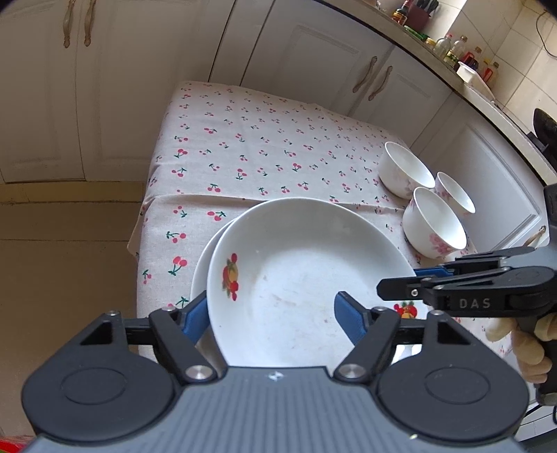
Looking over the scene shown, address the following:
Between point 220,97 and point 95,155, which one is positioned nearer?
point 220,97

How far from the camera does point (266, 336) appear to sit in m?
0.158

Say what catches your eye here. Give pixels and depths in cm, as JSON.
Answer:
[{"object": "top plate", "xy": [306, 279], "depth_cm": 19.9}, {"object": "table", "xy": [244, 139], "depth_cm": 34.5}]

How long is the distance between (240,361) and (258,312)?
0.047 metres

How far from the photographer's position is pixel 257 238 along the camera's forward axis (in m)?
0.189

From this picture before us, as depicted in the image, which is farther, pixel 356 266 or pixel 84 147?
pixel 84 147

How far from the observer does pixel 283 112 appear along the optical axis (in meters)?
0.449

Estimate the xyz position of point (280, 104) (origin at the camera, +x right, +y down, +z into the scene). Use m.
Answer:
(0.003, -0.237, 0.465)

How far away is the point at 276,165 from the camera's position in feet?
1.097

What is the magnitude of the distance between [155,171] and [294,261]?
7.09 inches

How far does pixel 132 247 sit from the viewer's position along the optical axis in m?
0.263

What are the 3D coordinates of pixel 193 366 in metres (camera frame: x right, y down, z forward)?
(-0.023, 0.038, 0.060)

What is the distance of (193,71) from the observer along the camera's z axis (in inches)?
22.17

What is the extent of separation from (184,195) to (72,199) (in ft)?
2.734

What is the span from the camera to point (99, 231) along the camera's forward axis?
0.738 metres

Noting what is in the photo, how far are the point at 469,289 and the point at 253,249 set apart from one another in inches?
5.82

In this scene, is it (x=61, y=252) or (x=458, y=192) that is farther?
(x=61, y=252)

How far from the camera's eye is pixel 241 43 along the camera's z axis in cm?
53.5
